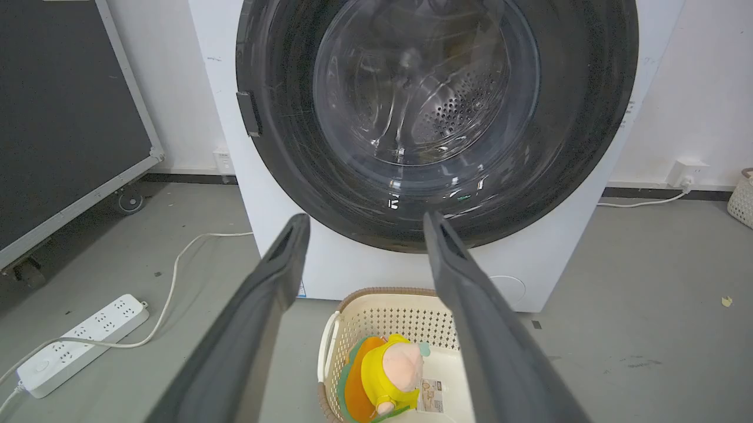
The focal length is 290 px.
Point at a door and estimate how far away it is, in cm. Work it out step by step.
Position in the image: (582, 118)
Edges: (257, 126), (617, 126)
Size in pixels = 617 - 257 = 360 px
Physical size ≈ 46.9 cm
Distance from the camera = focal length * physical size / size in pixels = 290 * 46.9 / 360 = 37.8 cm
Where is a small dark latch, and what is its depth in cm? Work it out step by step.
Position in the image: (249, 113)
Edges: (243, 91), (255, 136)
Size in pixels = sqrt((255 - 243)^2 + (136 - 91)^2) = 47 px
Physical size ≈ 6.1 cm
Distance from the camera = focal length * physical size / size in pixels = 290 * 6.1 / 47 = 37.6 cm
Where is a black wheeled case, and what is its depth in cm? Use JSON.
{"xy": [59, 118], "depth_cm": 73.3}
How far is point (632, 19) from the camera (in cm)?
27.8
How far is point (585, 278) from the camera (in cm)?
72.5
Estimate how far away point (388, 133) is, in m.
0.461
